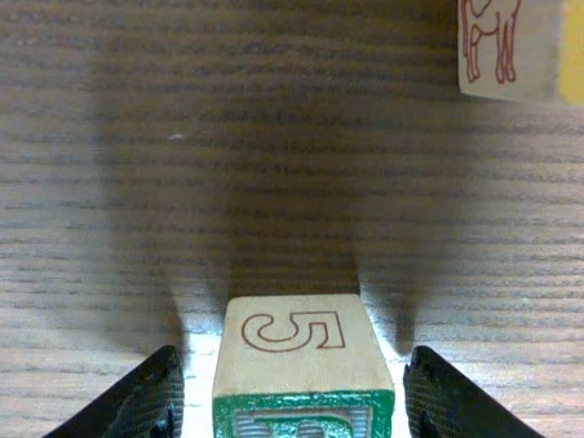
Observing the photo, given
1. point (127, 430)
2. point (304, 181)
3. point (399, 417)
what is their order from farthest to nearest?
1. point (399, 417)
2. point (304, 181)
3. point (127, 430)

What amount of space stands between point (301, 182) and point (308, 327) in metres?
0.029

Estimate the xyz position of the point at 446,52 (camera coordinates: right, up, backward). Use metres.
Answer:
(0.029, 0.031, -0.079)

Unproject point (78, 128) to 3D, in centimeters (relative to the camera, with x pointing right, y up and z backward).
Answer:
(-4.1, 1.7, -8.0)

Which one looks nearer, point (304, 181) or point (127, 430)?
point (127, 430)

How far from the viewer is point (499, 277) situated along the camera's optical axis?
0.096 m

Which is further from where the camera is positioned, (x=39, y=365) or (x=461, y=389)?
(x=39, y=365)

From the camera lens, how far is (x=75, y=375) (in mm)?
99

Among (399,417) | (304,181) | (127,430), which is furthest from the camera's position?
(399,417)

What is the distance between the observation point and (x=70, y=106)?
0.079 metres

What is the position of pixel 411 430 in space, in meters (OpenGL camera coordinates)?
(0.026, -0.045, -0.089)

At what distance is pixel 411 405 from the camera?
0.089m

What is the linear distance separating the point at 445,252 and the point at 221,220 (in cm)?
4.9

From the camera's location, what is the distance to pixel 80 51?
2.98 inches

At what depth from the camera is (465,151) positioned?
8.6 centimetres

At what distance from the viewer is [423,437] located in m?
0.082

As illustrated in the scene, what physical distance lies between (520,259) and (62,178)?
0.326ft

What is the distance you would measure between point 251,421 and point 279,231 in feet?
0.123

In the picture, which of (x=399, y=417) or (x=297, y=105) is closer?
(x=297, y=105)

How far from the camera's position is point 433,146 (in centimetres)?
8.5

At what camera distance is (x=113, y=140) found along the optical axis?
8.1cm

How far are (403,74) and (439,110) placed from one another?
1.0 centimetres
